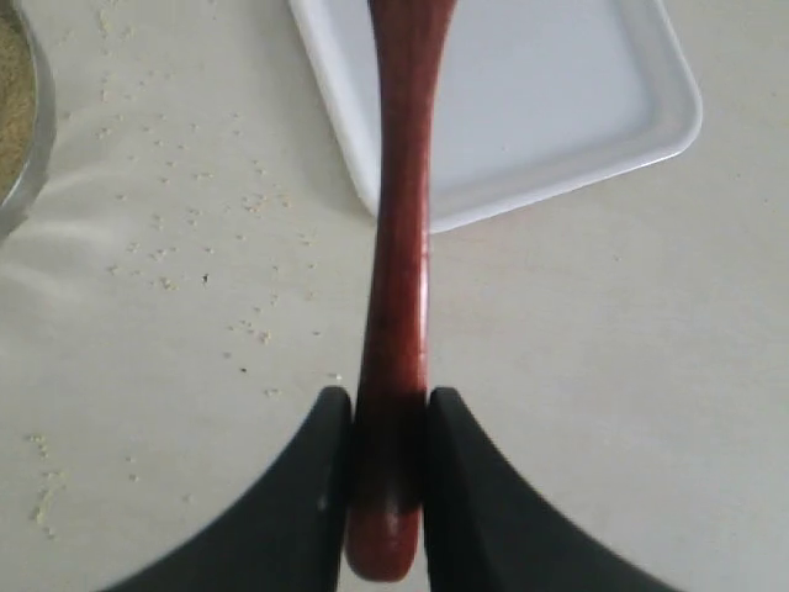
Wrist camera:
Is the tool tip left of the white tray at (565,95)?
Yep.
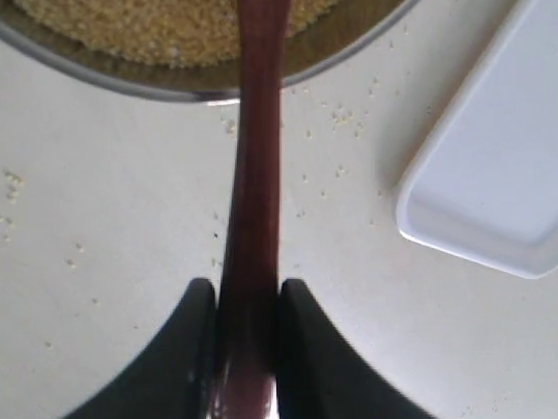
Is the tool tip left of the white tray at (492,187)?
Yep.
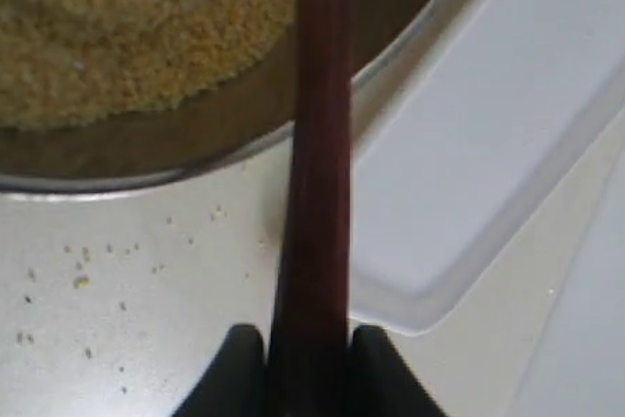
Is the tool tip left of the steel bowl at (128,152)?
Nope.
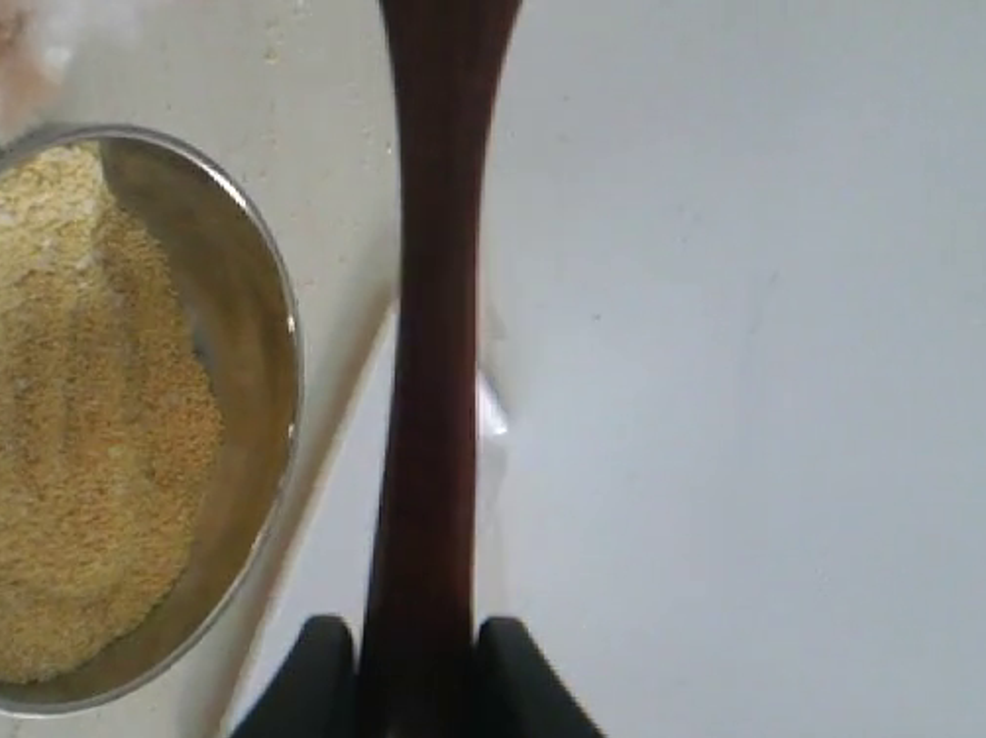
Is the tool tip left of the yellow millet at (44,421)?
Nope.
